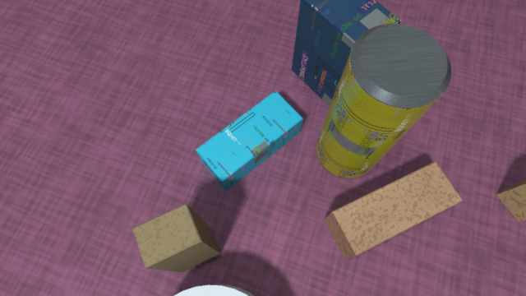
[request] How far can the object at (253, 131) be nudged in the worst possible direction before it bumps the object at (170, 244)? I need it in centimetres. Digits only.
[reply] 3
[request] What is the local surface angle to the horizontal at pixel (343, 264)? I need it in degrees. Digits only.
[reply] 0
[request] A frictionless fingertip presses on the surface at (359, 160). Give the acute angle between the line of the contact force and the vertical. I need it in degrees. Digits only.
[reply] 90
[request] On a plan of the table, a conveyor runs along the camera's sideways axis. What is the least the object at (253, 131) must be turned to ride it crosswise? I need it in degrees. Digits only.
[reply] 50
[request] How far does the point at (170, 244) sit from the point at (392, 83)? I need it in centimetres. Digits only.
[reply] 14
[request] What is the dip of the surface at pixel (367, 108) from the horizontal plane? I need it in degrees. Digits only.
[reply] 90
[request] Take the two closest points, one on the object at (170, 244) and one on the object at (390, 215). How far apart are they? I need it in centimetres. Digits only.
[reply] 9
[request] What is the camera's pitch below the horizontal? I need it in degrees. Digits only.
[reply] 69
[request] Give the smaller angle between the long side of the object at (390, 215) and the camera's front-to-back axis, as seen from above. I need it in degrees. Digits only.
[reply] 65
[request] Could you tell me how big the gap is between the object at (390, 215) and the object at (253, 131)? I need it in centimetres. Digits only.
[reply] 7
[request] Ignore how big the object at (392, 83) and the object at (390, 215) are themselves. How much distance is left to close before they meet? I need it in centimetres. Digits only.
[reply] 2
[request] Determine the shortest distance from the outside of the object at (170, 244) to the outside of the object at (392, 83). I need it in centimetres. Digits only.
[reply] 11
